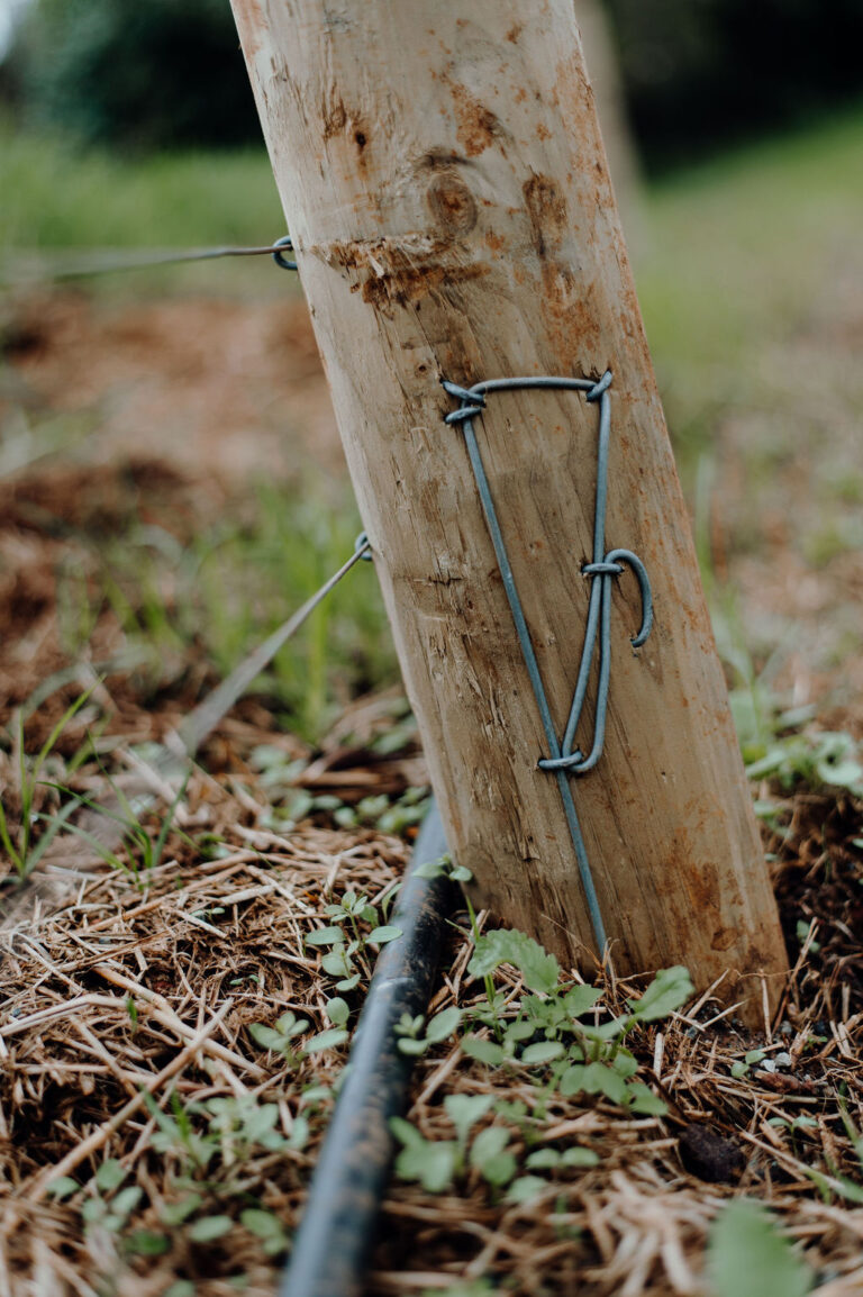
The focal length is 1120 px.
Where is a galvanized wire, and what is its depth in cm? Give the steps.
Position in the image: (594, 611)
Edges: (533, 378), (602, 945)
Size in the image = √((602 − 533)² + (945 − 378)²) = 571 px
Real size ≈ 21.9 cm
Distance = focal length × real size ÷ size in the image = 1120 × 21.9 ÷ 571 = 43.0 cm
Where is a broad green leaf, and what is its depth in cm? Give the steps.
Position in the image: (516, 957)
Edges: (475, 945), (559, 973)
Size in the image = √((559 − 475)² + (973 − 945)²) = 89 px
Real size ≈ 3.4 cm
Distance = focal length × real size ÷ size in the image = 1120 × 3.4 ÷ 89 = 42.8 cm
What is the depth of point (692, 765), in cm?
45.5
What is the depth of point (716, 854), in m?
0.466
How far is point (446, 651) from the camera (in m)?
0.444
